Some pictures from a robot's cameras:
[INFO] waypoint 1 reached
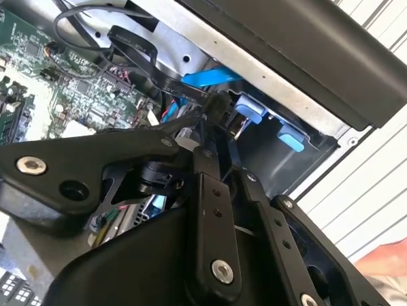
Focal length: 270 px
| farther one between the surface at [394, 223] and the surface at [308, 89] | the surface at [394, 223] |
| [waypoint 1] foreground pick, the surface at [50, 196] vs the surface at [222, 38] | the surface at [50, 196] |
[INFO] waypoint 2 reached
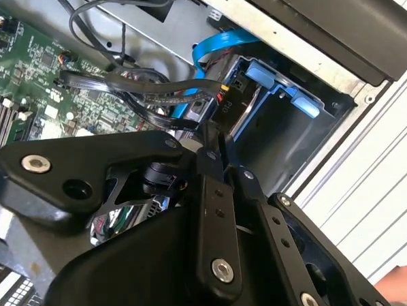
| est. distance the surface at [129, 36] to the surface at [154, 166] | 22.9cm |
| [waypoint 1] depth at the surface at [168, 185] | 11.1cm |
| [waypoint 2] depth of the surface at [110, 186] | 9.4cm |
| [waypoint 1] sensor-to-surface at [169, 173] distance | 10.8cm |
